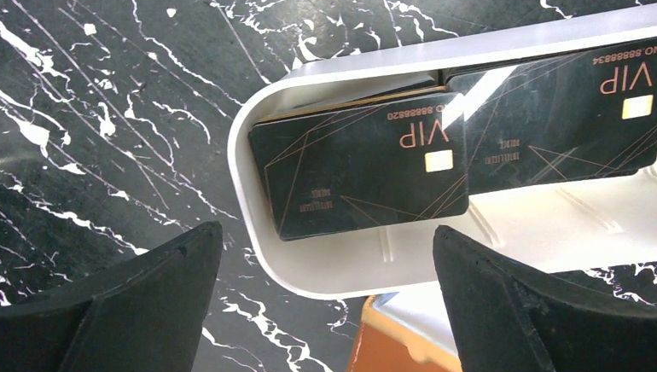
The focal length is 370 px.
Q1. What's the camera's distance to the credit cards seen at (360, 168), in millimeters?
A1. 155

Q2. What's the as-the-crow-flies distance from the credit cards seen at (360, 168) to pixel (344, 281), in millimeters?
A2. 58

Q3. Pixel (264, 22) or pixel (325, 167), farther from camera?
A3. pixel (264, 22)

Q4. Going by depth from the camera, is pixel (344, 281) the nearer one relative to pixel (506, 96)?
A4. No

